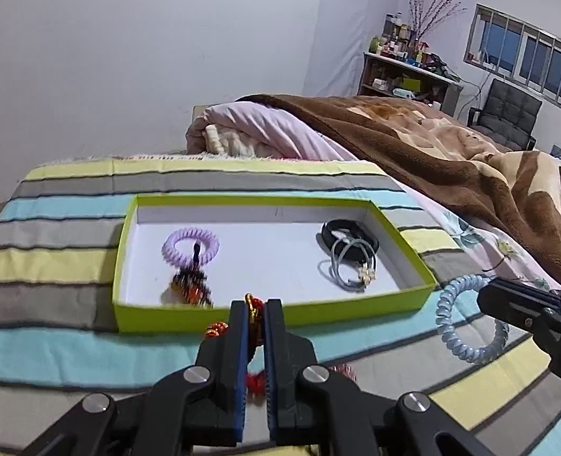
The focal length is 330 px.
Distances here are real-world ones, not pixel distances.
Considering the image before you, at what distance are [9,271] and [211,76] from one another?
1.411 meters

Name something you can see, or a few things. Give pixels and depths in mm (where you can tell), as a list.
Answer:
- brown blanket (445,146)
- black band (348,234)
- light-blue spiral hair tie (464,322)
- purple spiral hair tie (190,245)
- lime-green shallow box (312,314): 250 mm

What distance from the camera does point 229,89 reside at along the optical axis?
1.532 m

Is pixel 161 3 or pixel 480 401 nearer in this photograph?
pixel 480 401

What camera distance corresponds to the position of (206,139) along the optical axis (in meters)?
0.780

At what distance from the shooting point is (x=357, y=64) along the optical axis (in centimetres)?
222.0

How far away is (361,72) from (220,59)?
136.5 cm

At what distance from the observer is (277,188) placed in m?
0.444

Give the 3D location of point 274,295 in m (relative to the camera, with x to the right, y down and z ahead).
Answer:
(-0.005, 0.059, 0.281)

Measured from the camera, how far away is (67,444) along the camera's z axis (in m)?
0.045

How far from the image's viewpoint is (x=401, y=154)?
0.752 m

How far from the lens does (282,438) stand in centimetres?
6.4

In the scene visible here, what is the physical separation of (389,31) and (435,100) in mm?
707

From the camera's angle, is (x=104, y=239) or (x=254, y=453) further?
(x=104, y=239)

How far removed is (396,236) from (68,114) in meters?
1.231

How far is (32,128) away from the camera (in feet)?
3.034

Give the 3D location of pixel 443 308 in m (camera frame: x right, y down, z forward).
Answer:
(0.092, 0.045, 0.164)

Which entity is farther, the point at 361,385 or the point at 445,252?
the point at 445,252
